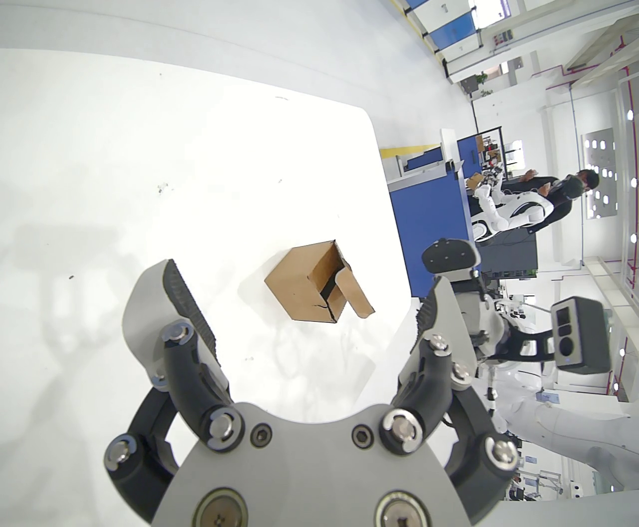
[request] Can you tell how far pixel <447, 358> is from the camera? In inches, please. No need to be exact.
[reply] 3 inches
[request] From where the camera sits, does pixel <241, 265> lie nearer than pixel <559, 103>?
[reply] yes
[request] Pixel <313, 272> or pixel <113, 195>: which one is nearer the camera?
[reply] pixel <113, 195>
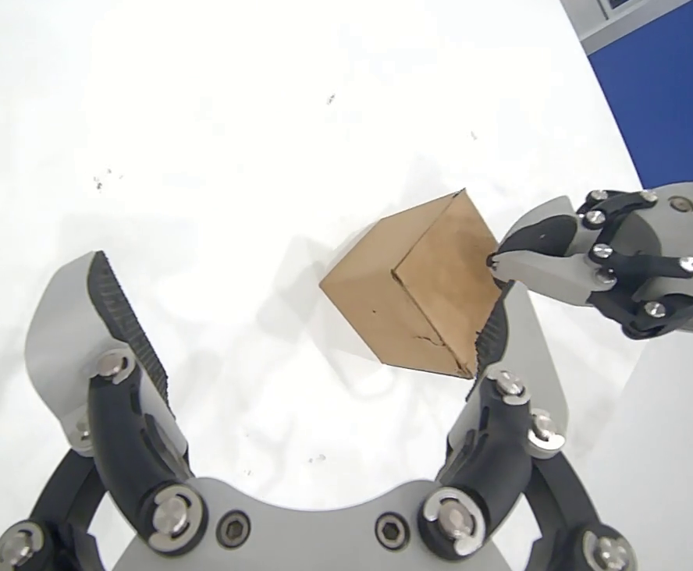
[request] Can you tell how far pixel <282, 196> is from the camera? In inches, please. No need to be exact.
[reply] 10 inches
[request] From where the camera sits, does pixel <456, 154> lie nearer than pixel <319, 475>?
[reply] no
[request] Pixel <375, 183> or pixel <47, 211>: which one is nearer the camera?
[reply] pixel <47, 211>
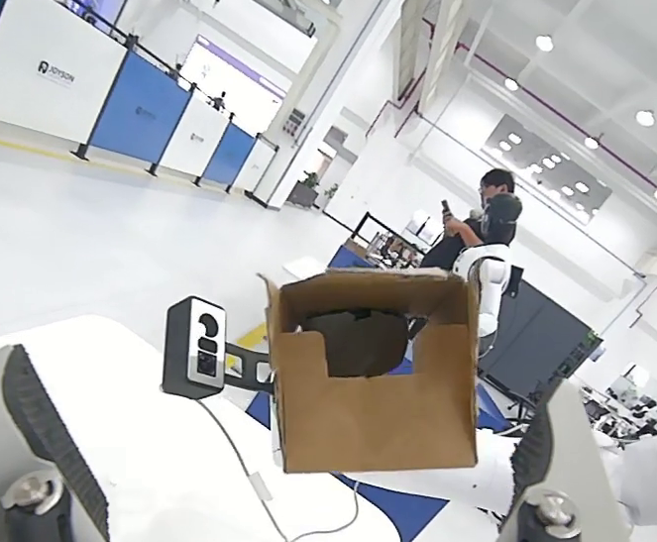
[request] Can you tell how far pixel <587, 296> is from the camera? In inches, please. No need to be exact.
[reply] 276 inches
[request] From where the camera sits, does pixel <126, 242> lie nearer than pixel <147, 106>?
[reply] yes
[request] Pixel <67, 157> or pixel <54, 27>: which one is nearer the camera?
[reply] pixel <54, 27>
